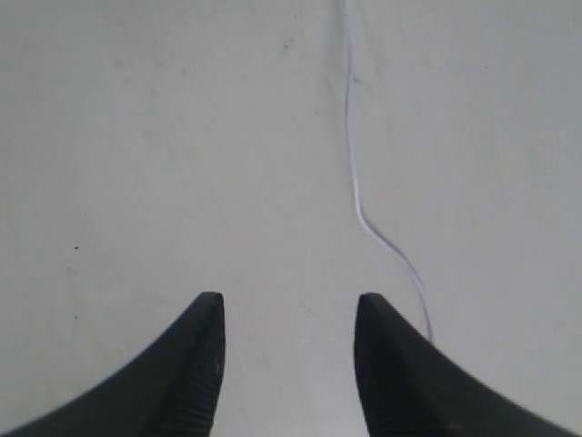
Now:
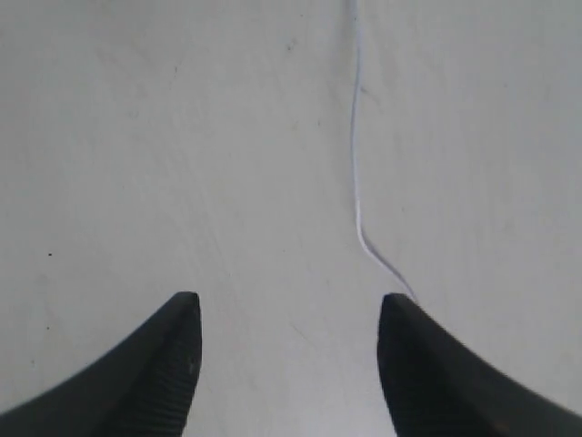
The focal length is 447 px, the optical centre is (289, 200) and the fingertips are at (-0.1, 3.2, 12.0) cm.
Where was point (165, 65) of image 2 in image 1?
[171, 65]
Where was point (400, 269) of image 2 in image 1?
[400, 246]
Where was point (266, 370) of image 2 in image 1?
[280, 351]
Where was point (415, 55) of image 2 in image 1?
[402, 46]
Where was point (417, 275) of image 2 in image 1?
[417, 253]
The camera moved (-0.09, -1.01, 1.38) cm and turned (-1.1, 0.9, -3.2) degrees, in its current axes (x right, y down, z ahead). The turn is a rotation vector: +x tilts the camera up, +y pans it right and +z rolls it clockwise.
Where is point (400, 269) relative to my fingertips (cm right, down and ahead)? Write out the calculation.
Same point in image 1: (400, 246)
Lens distortion: small
Without the rotation = (400, 246) rotated by (1.1, -0.9, 3.2) degrees = (390, 243)
Shift in y = 243 - 269 = -26 px
Pixels from centre = 243 - 200 = 43 px
Depth = (focal length * move down - pixels from centre * move ahead) / shift = (447 * (-1.01) - 43 * 1.38) / (-26) = (-451.47 - 59.34) / (-26) = -510.81 / (-26) = 19.6 cm
Right of the camera = (x - centre x) * depth / focal length = (400 - 289) * 19.6 / 447 = 4.9 cm
Down from the camera = (y - centre y) * depth / focal length = (269 - 200) * 19.6 / 447 = 3.0 cm
Offset = (right, down, depth) - fingertips = (4.9, 3.0, 19.6) - (-0.1, 3.2, 12.0) = (5.0, -0.2, 7.6) cm
Would closing now pinch that exact spot? no
